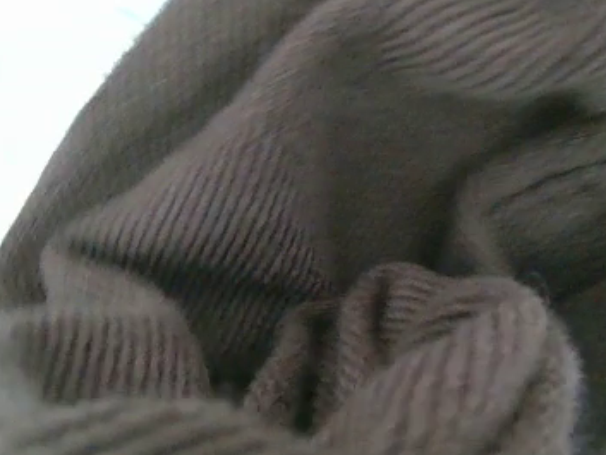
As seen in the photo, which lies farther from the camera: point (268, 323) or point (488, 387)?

point (268, 323)

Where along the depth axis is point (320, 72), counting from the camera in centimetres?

8.1

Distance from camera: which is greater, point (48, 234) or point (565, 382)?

point (48, 234)

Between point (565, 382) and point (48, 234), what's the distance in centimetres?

6.5

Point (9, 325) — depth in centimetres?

6.5

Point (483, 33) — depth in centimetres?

7.8

